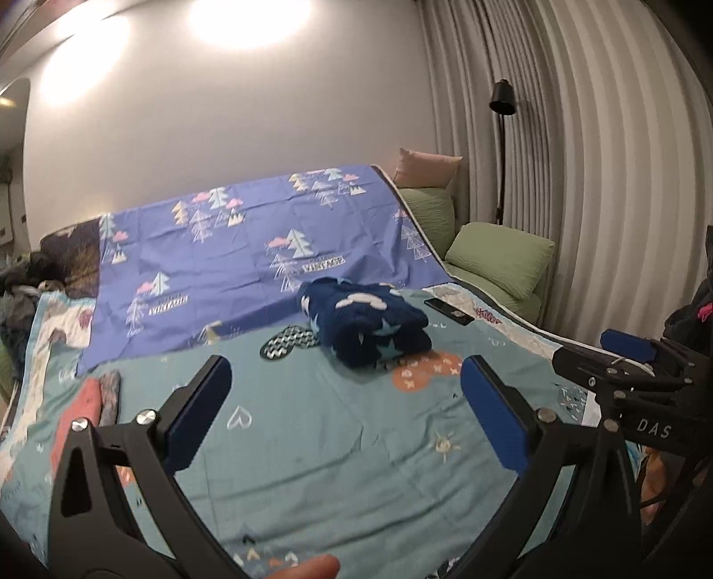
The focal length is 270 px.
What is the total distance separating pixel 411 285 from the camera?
103.1cm

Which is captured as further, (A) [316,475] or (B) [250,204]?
(B) [250,204]

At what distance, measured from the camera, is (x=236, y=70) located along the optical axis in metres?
1.021

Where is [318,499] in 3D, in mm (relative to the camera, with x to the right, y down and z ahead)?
(-31, 259, 252)

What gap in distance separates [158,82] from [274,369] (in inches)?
58.69

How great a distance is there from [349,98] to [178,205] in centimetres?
106.4

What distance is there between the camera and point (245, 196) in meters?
1.179

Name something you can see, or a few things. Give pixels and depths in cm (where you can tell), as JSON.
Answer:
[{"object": "black lamp", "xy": [502, 100], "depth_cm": 82.3}, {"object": "black phone", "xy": [449, 311], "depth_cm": 77.0}, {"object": "teal blanket", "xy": [311, 450], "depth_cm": 33.1}, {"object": "curtain", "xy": [579, 156]}, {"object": "purple sheet", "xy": [250, 263], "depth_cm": 98.1}, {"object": "folded dark blue fluffy garment", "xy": [363, 322], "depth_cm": 49.7}]

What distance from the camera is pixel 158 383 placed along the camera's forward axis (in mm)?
477

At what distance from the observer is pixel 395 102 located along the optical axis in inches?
54.68

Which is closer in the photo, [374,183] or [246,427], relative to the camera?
[246,427]

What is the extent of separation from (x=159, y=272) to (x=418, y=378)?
1.026m

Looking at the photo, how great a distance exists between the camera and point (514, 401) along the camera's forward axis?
75 millimetres

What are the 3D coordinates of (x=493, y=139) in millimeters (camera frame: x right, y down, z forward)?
(807, -773, 1182)

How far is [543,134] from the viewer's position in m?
0.849

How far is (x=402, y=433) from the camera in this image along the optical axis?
13.68 inches

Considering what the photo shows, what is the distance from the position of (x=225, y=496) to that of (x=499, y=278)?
3.820 ft
